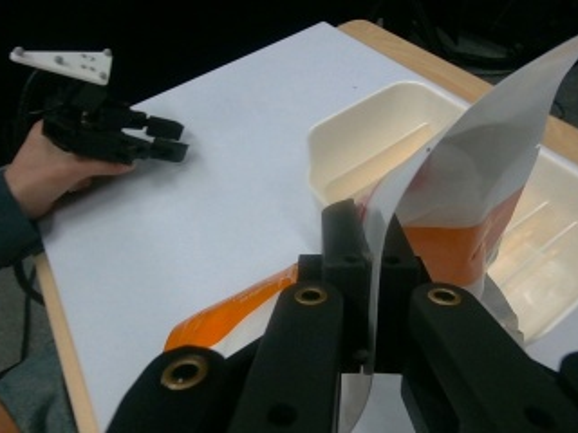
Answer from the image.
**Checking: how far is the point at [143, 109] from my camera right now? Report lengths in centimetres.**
57.0 centimetres

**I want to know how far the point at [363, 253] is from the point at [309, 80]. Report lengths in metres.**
0.509 metres

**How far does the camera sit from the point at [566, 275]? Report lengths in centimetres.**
31.4 centimetres

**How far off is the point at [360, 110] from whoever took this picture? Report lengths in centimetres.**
36.2 centimetres

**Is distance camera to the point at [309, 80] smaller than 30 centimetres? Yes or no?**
no

